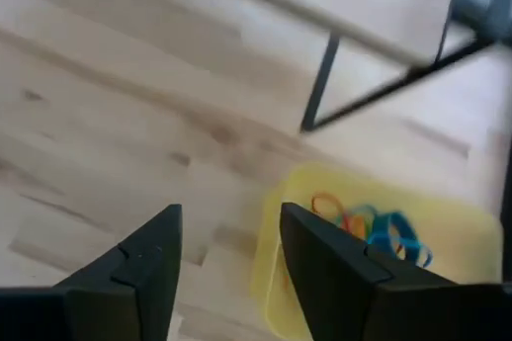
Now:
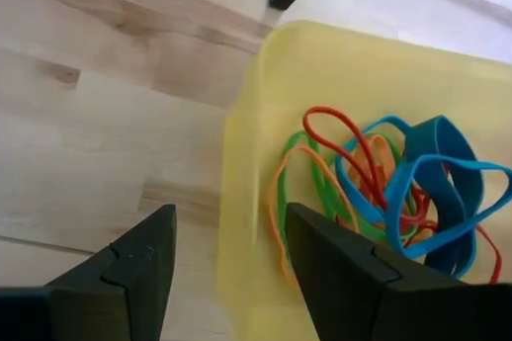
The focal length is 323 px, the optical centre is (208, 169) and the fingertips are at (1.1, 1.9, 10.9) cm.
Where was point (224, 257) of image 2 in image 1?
[254, 276]
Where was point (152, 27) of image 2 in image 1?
[233, 138]
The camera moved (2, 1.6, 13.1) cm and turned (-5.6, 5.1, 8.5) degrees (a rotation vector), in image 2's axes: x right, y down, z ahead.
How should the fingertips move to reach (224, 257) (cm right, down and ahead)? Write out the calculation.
Match in image 1: (254, 276)
Lens distortion: small
Corrected for the turn = (254, 276) rotated by (5.6, -5.1, -8.5) degrees = (237, 236)
Shift in y = 236 - 257 = -21 px
Pixels from centre = 236 - 169 = 67 px
Depth = (focal length · move down - pixels from centre · move ahead) / shift = (323 · 1.6 - 67 · 13.1) / (-21) = (516.8 - 877.7) / (-21) = -360.9 / (-21) = 17.2 cm
Right of the camera = (x - centre x) · depth / focal length = (224 - 208) · 17.2 / 323 = 0.9 cm
Down from the camera = (y - centre y) · depth / focal length = (257 - 169) · 17.2 / 323 = 4.7 cm
Offset = (right, down, depth) - fingertips = (0.9, 4.7, 17.2) - (1.1, 1.9, 10.9) = (-0.2, 2.8, 6.3) cm
Is that point where the fingertips would close? no
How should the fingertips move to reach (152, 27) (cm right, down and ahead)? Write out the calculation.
Match in image 1: (233, 138)
Lens distortion: small
Corrected for the turn = (233, 138) rotated by (5.6, -5.1, -8.5) degrees = (197, 105)
Shift in y = 105 - 27 = 78 px
Pixels from centre = 105 - 169 = -64 px
Depth = (focal length · move down - pixels from centre · move ahead) / shift = (323 · 1.6 - (-64) · 13.1) / 78 = (516.8 - (-838.4)) / 78 = 1355.2 / 78 = 17.4 cm
Right of the camera = (x - centre x) · depth / focal length = (152 - 208) · 17.4 / 323 = -3.0 cm
Down from the camera = (y - centre y) · depth / focal length = (27 - 169) · 17.4 / 323 = -7.6 cm
Offset = (right, down, depth) - fingertips = (-3.0, -7.6, 17.4) - (1.1, 1.9, 10.9) = (-4.1, -9.5, 6.5) cm
Is that point where the fingertips would close? no
